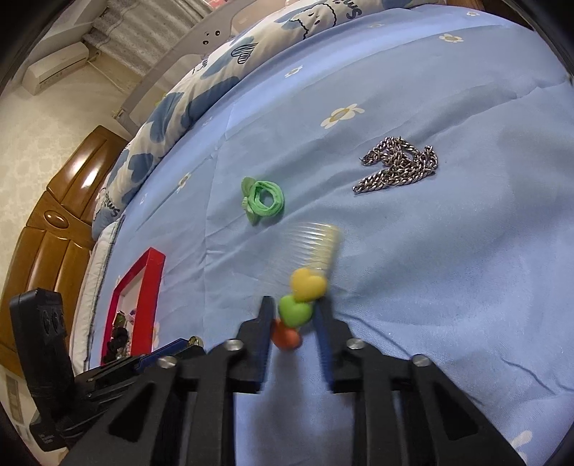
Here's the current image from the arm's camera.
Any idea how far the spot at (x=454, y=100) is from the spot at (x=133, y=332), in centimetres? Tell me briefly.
The spot at (x=133, y=332) lies at a distance from the spot at (x=454, y=100) of about 41.7 centimetres.
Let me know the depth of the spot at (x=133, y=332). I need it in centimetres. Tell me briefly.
The spot at (x=133, y=332) sits 19.9 centimetres from the camera.
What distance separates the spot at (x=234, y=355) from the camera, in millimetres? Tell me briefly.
From where the picture was taken, the spot at (x=234, y=355) is about 72 millimetres away.
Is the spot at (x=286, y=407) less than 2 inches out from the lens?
no
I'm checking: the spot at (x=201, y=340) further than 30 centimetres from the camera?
no
